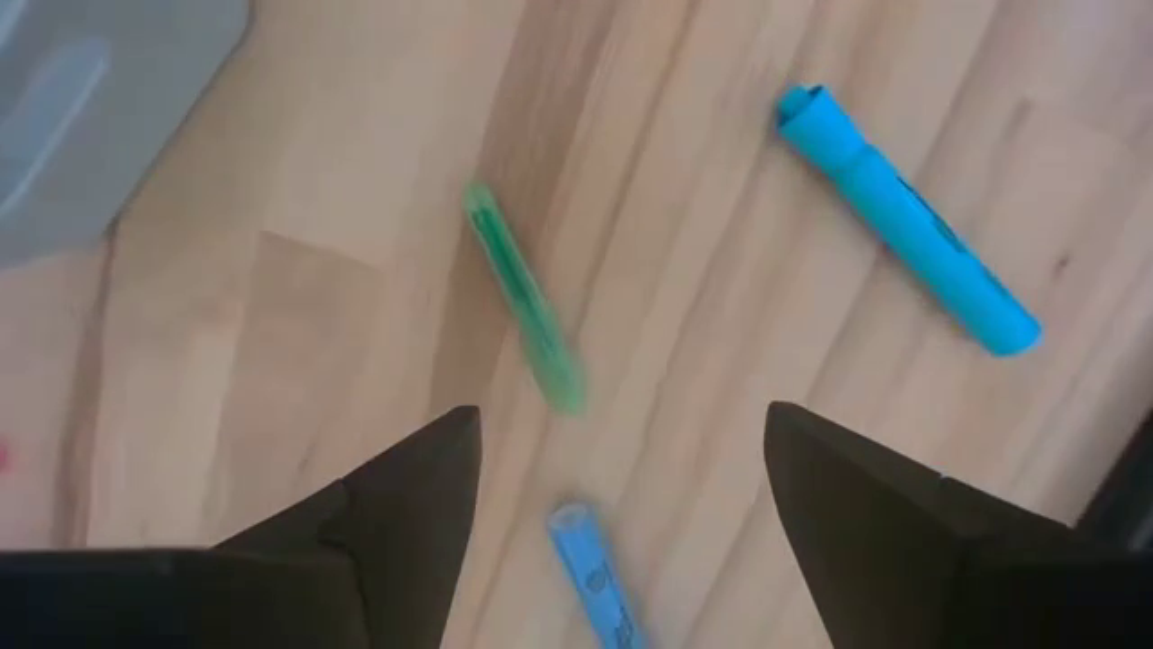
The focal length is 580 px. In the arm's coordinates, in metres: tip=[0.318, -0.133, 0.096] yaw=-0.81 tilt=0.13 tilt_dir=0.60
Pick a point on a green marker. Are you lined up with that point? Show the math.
Green marker: at (525, 325)
Where the gripper would land: (593, 311)
Error right in the picture ≈ -0.025 m
Error up in the picture ≈ -0.004 m
Picture right, in the arm's axes = (cos(yaw), sin(yaw)) = (cos(-0.81), sin(-0.81)) = (0.689, -0.724)
Picture up, in the arm's axes = (-sin(yaw), cos(yaw)) = (0.724, 0.689)
Move = error right * picture right + error up * picture up = -0.025 * (0.689, -0.724) + (-0.004) * (0.724, 0.689) = (-0.020, 0.015) m
Goal = tip + move = (0.318, -0.133) + (-0.020, 0.015) = (0.298, -0.118) m
Length of the move = sqrt((-0.020)^2 + 0.015^2) = 0.025 m
Lined up (within 0.02 m)? 0.025 >= 0.02, so no
